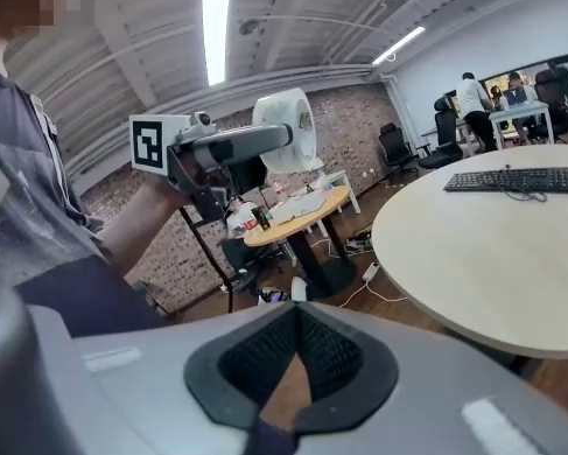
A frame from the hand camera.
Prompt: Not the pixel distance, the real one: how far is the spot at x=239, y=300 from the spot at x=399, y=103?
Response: About 4990 mm apart.

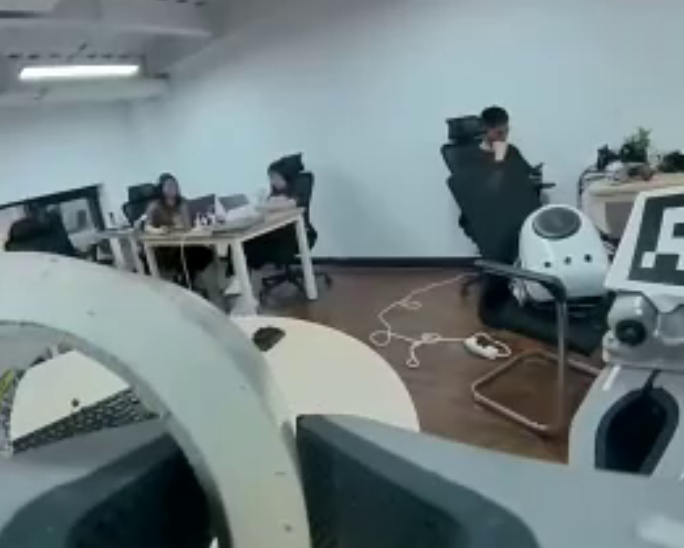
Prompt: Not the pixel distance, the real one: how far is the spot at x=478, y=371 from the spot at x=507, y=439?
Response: About 482 mm apart.

